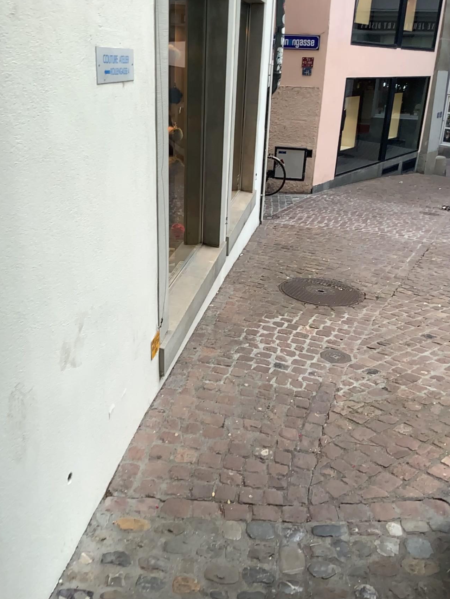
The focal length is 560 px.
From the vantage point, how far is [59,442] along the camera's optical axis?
67.2 inches

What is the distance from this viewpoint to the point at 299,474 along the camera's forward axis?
2448 mm

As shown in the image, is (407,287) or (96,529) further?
(407,287)

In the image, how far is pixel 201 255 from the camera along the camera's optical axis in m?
4.32

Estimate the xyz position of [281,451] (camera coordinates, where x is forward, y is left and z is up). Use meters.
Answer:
(2.61, -0.26, -0.70)

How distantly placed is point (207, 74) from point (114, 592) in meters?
3.46

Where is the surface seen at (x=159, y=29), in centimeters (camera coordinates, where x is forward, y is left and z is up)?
(226, 26, 110)

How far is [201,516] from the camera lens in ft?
7.12

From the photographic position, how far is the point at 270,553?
202 cm

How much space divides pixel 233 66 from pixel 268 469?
9.50ft

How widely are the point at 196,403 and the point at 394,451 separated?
1.00m

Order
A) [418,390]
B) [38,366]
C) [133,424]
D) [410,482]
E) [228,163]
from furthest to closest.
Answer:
[228,163]
[418,390]
[133,424]
[410,482]
[38,366]

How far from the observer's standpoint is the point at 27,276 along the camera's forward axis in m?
1.42

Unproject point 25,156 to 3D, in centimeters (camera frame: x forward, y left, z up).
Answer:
(134, 48, 34)

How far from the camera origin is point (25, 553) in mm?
1599

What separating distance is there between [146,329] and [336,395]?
1.13m

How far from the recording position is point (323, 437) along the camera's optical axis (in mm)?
2715

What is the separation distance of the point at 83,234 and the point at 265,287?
3.12m

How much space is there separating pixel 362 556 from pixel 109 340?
120 centimetres

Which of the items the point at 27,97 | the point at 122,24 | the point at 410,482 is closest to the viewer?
the point at 27,97

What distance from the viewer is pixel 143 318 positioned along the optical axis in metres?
2.68

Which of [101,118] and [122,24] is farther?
[122,24]

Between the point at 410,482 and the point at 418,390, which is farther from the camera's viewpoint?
the point at 418,390
